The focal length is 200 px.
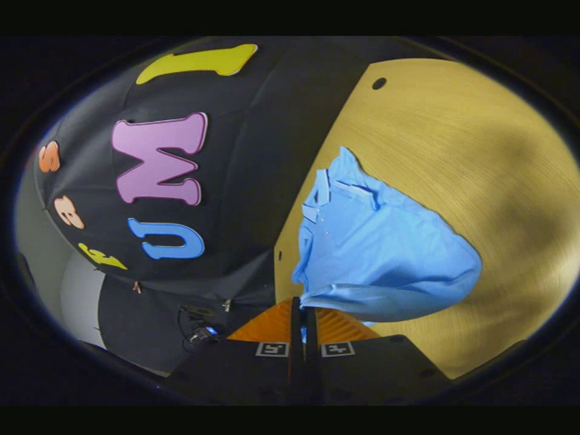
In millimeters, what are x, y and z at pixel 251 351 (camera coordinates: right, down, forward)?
(-17, 61, 59)

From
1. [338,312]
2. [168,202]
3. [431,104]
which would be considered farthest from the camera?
[168,202]

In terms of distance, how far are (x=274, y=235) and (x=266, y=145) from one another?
1.435 feet

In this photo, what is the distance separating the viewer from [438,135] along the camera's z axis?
0.149 meters

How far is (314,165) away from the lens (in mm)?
579

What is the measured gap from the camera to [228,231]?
0.724 meters

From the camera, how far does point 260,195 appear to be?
64.7 cm

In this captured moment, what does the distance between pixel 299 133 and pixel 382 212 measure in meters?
0.377

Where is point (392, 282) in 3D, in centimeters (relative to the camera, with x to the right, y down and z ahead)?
(12.2, 8.9, 19.7)

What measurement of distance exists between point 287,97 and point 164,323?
135.8cm

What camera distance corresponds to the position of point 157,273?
28.54 inches

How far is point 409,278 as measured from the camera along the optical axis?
0.172 meters

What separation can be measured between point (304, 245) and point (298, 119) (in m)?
0.393

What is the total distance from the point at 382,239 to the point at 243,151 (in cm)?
44.4

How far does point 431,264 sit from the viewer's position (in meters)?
0.150

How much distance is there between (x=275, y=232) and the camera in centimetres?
79.2

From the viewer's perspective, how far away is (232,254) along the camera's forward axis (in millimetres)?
797

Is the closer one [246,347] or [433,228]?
[246,347]

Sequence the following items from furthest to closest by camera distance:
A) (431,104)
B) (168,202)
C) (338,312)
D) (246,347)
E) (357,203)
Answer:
(168,202)
(357,203)
(431,104)
(338,312)
(246,347)

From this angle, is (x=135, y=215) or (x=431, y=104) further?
(x=135, y=215)

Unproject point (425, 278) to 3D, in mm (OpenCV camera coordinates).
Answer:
(136, 70, 151)

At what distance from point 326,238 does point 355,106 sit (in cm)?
36.0

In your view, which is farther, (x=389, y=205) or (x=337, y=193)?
(x=337, y=193)
